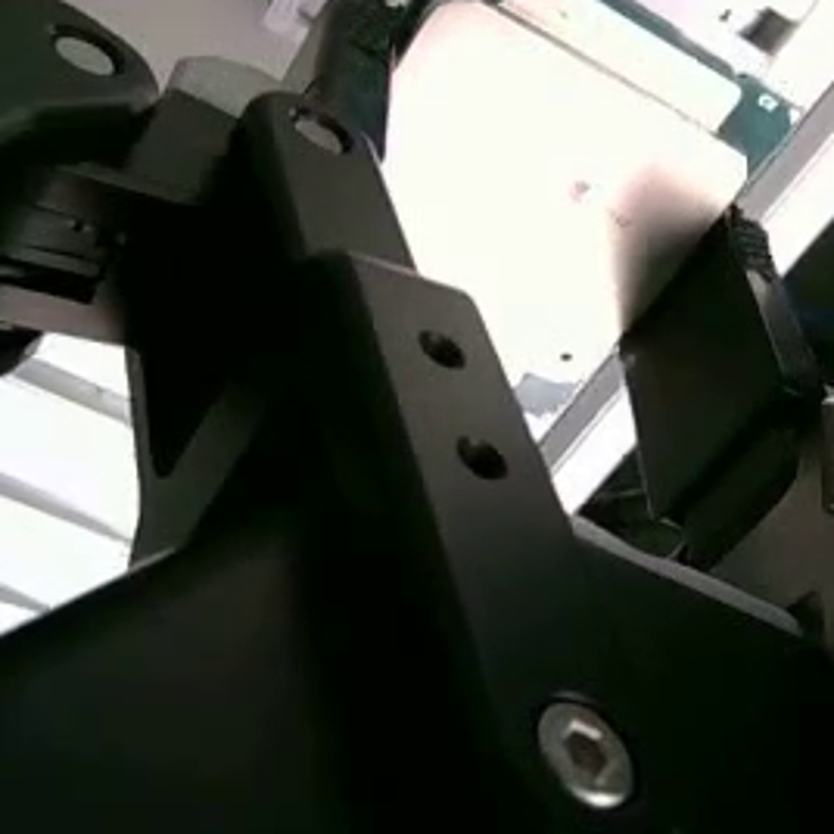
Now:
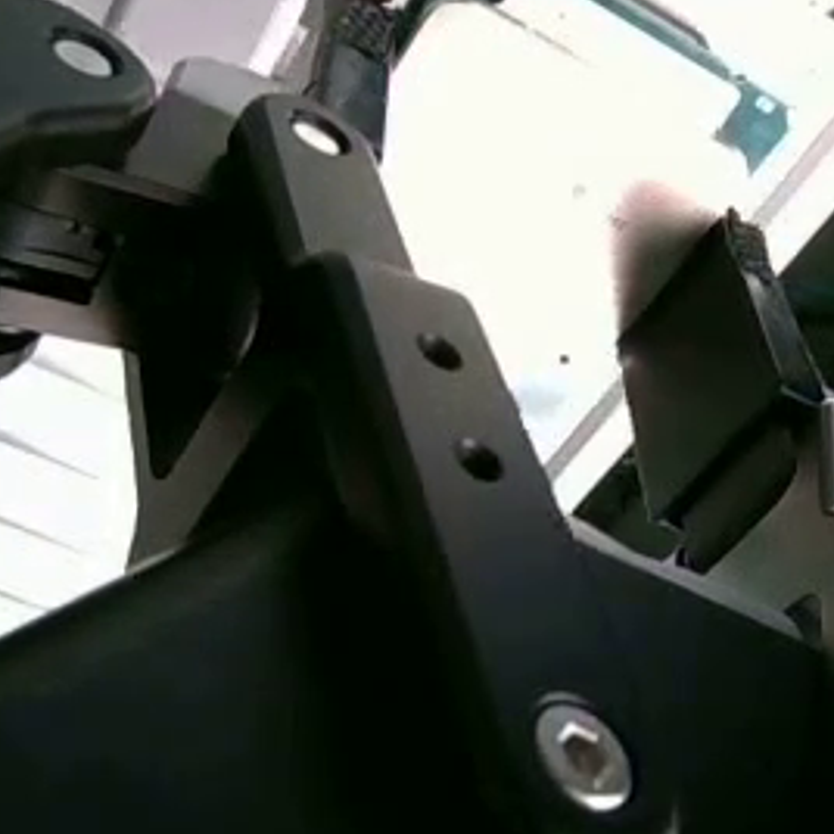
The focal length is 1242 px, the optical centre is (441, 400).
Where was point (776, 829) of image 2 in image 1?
on the gripper
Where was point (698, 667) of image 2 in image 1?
on the gripper
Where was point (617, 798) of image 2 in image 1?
on the gripper
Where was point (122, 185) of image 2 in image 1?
on the gripper
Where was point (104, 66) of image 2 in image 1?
on the gripper
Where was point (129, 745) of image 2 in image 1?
on the gripper
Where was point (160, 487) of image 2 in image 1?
on the gripper
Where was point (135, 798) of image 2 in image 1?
on the gripper
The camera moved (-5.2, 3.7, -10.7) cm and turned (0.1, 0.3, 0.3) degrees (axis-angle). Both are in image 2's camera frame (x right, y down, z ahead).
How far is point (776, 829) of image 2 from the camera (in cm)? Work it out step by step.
Same point in image 1: it moves with the camera, so can't triangulate
Depth ≈ 8.2 cm
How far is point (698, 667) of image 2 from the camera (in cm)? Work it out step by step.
Same point in image 1: it moves with the camera, so can't triangulate
Depth ≈ 9.1 cm
